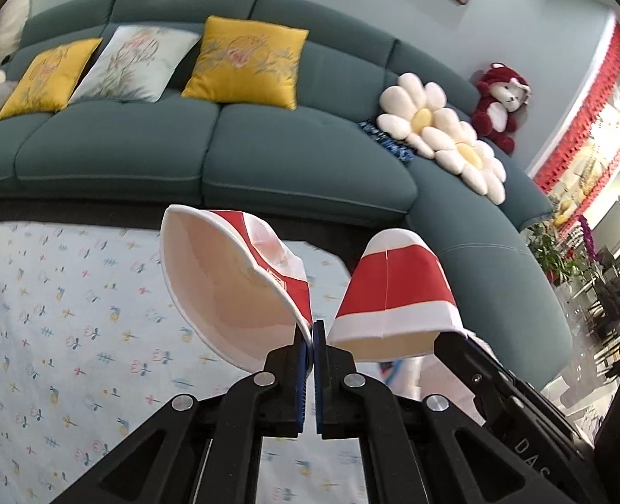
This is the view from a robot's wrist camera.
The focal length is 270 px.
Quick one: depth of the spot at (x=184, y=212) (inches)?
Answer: 4.3 inches
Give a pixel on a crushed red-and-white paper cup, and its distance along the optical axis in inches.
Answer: (x=231, y=280), 5.2 inches
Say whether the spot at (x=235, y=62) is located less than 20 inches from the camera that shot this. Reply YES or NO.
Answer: NO
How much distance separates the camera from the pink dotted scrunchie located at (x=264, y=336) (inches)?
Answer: pink dotted scrunchie not visible
